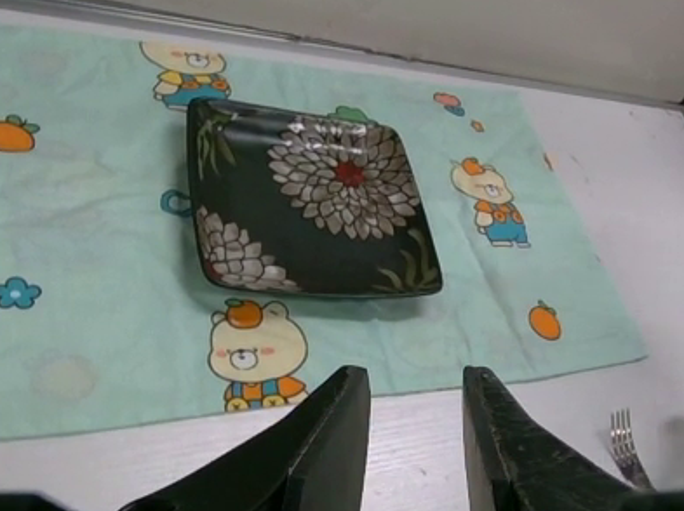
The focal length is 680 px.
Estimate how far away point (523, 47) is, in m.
0.826
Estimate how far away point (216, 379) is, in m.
0.453
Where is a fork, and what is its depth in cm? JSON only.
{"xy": [620, 442], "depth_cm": 56.9}
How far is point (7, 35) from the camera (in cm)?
53.8
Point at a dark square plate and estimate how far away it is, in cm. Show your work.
Location: (307, 205)
Edge pixels: (189, 191), (422, 208)
Size in the image = √((422 − 189)² + (208 − 191)²) = 234 px
True size ≈ 19.4 cm
Distance = focal length × true size ÷ size in the image = 680 × 19.4 ÷ 234 = 56.4 cm
